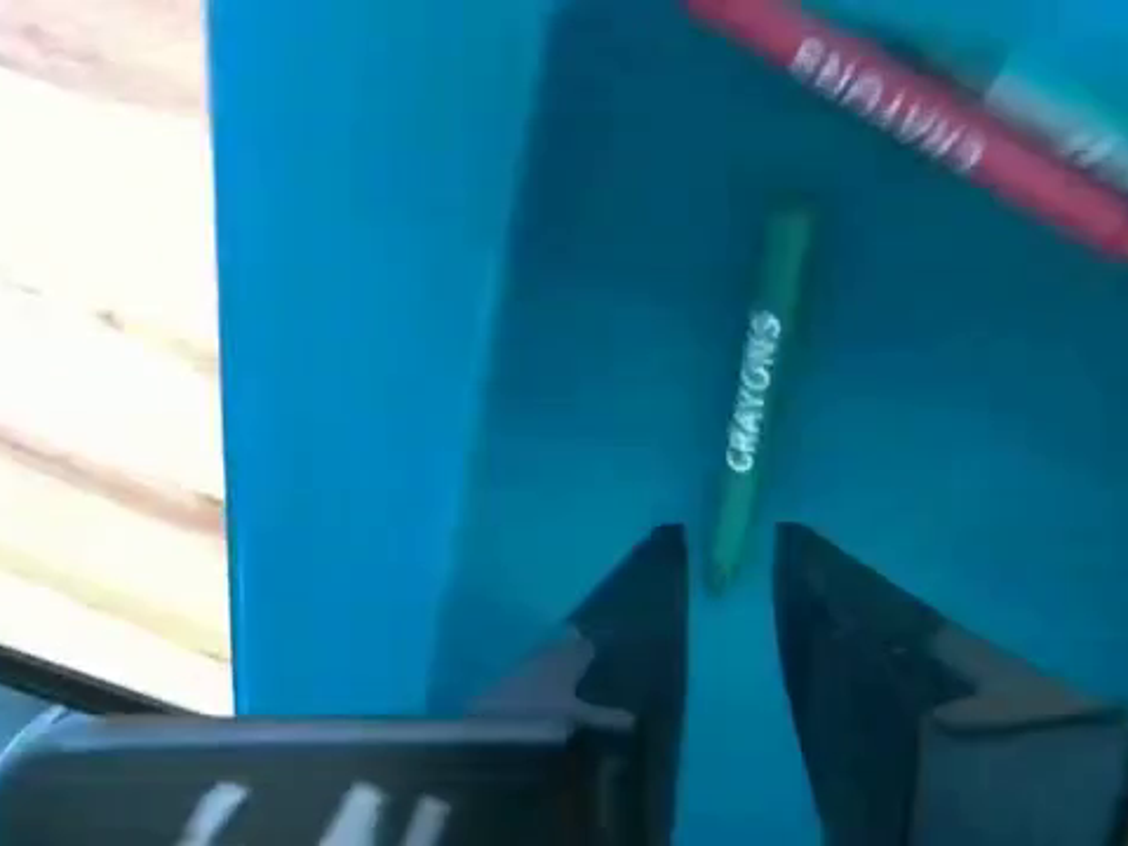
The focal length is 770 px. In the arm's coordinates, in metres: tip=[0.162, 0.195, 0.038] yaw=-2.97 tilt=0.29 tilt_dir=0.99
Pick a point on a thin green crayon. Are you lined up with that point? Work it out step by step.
Thin green crayon: pixel (750, 403)
Spot straight below the gripper: (769, 394)
Error right in the image ≈ -0.003 m
Error up in the image ≈ -0.002 m
Image right, in the arm's axes = (cos(yaw), sin(yaw)) = (cos(-2.97), sin(-2.97)) = (-0.985, -0.171)
Image up, in the arm's axes = (-sin(yaw), cos(yaw)) = (0.171, -0.985)
Move = error right × image right + error up × image up = -0.003 × (-0.985, -0.171) + (-0.002) × (0.171, -0.985) = (0.003, 0.002) m
Goal = tip + move = (0.162, 0.195) + (0.003, 0.002) = (0.165, 0.197) m
Distance to move = √(0.003² + 0.002²) = 0.004 m
Lined up (within 0.02 m)? 0.004 < 0.02, so yes
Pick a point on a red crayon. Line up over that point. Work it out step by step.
Red crayon: pixel (959, 144)
Spot straight below the gripper: (769, 394)
Error right in the image ≈ 0.025 m
Error up in the image ≈ 0.047 m
Image right, in the arm's axes = (cos(yaw), sin(yaw)) = (cos(-2.97), sin(-2.97)) = (-0.985, -0.171)
Image up, in the arm's axes = (-sin(yaw), cos(yaw)) = (0.171, -0.985)
Move = error right × image right + error up × image up = 0.025 × (-0.985, -0.171) + 0.047 × (0.171, -0.985) = (-0.017, -0.051) m
Goal = tip + move = (0.162, 0.195) + (-0.017, -0.051) = (0.145, 0.144) m
Distance to move = √((-0.017)² + (-0.051)²) = 0.054 m
Lined up to begin with (within 0.02 m)? 0.054 ≥ 0.02, so no
